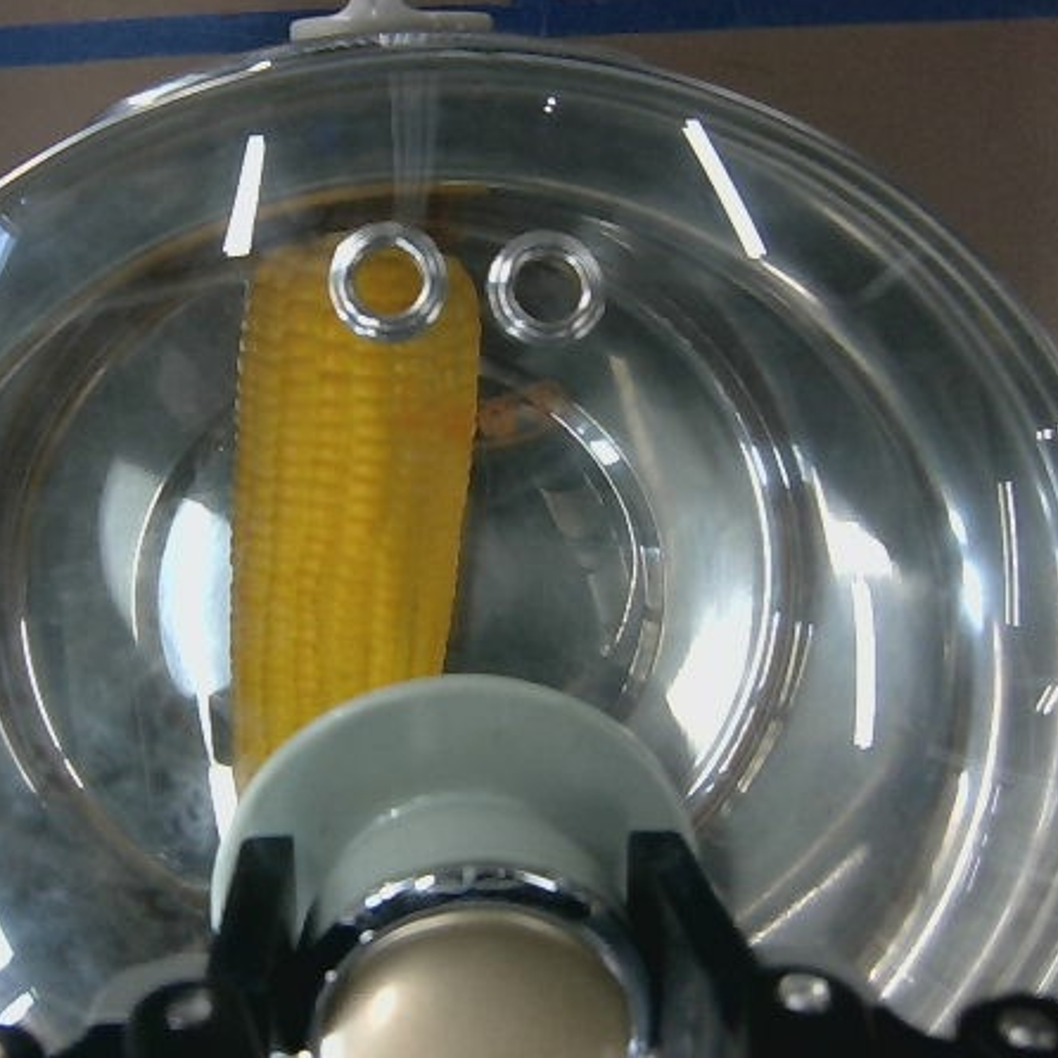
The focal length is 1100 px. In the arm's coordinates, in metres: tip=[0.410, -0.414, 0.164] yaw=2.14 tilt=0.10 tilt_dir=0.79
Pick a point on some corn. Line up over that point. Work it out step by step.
Corn: pixel (354, 428)
Going straight down, the gripper lands at: (460, 893)
Gap right in the picture ~ -0.014 m
Gap up in the picture ~ 0.059 m
Picture right, in the arm's axes = (cos(yaw), sin(yaw)) = (cos(2.14), sin(2.14)) = (-0.539, 0.842)
Picture up, in the arm's axes = (-sin(yaw), cos(yaw)) = (-0.842, -0.539)
Move = gap right * picture right + gap up * picture up = -0.014 * (-0.539, 0.842) + 0.059 * (-0.842, -0.539) = (-0.042, -0.044) m
New position = tip + move = (0.410, -0.414) + (-0.042, -0.044) = (0.368, -0.458) m
Distance to move = sqrt((-0.042)**2 + (-0.044)**2) = 0.061 m
Lined up before the move (within 0.02 m)? 0.061 >= 0.02, so no
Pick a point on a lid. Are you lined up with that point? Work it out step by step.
Lid: pixel (791, 489)
Going straight down, the gripper lands at: (460, 893)
Gap right in the picture ~ 0.083 m
Gap up in the picture ~ 0.039 m
Picture right, in the arm's axes = (cos(yaw), sin(yaw)) = (cos(2.14), sin(2.14)) = (-0.539, 0.842)
Picture up, in the arm's axes = (-sin(yaw), cos(yaw)) = (-0.842, -0.539)
Move = gap right * picture right + gap up * picture up = 0.083 * (-0.539, 0.842) + 0.039 * (-0.842, -0.539) = (-0.078, 0.049) m
New position = tip + move = (0.410, -0.414) + (-0.078, 0.049) = (0.332, -0.365) m
Distance to move = sqrt((-0.078)**2 + 0.049**2) = 0.092 m
Lined up (within 0.02 m)? 0.092 >= 0.02, so no
